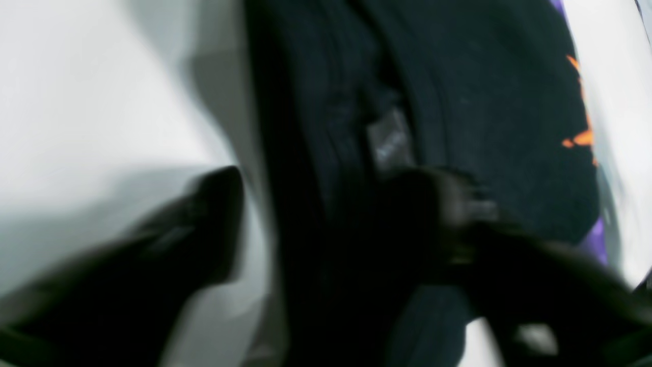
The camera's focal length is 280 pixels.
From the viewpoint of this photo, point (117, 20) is 10.0 cm away.
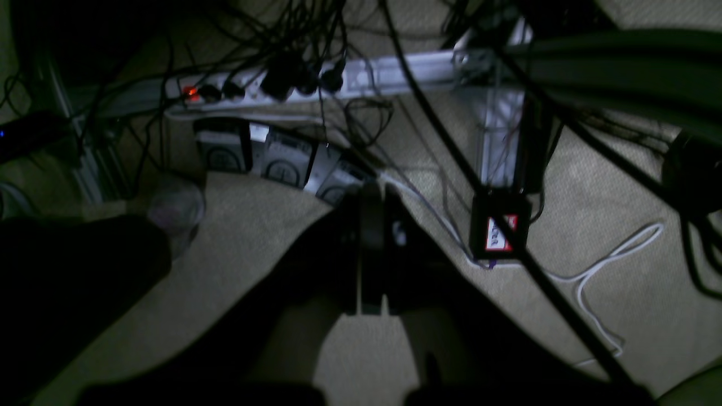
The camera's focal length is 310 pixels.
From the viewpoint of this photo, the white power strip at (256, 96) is 48.4 cm away.
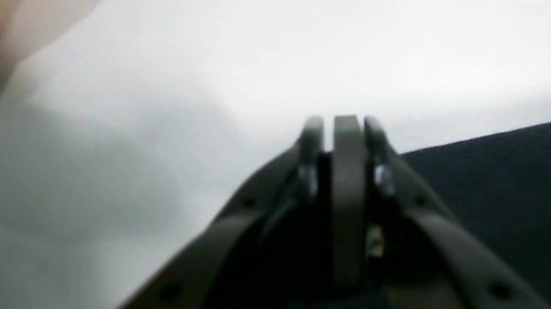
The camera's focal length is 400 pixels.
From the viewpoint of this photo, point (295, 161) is 10.0 cm away.
